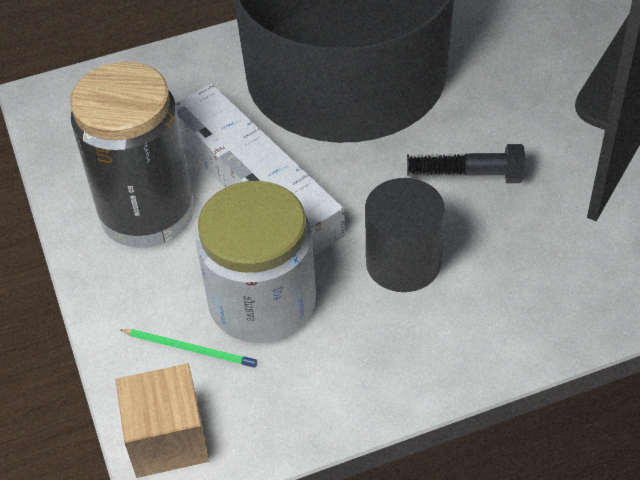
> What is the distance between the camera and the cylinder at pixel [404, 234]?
approximately 91.8 centimetres
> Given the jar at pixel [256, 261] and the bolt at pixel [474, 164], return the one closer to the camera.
the jar
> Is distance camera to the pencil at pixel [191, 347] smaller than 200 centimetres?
yes
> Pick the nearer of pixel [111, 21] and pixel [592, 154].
pixel [592, 154]
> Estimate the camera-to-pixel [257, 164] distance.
approximately 101.4 centimetres
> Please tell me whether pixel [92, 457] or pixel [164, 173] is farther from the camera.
pixel [92, 457]
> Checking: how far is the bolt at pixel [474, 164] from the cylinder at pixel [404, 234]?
approximately 14.2 centimetres
